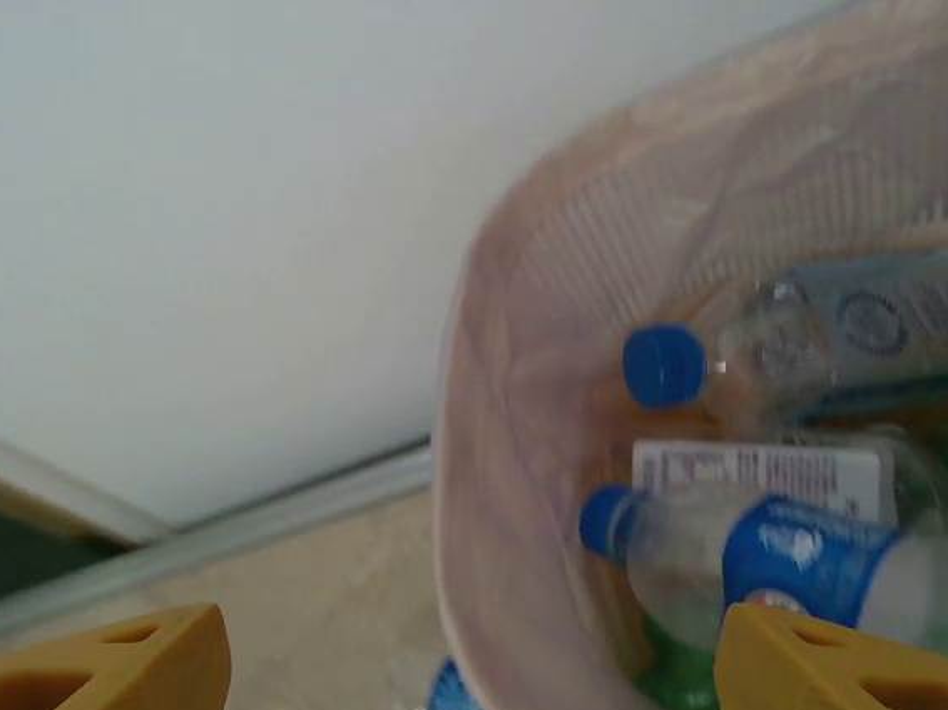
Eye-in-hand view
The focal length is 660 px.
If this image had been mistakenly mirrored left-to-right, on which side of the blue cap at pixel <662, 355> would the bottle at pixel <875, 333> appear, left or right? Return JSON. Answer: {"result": "left"}
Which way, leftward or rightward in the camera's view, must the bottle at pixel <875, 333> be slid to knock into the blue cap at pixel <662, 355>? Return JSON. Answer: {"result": "leftward"}
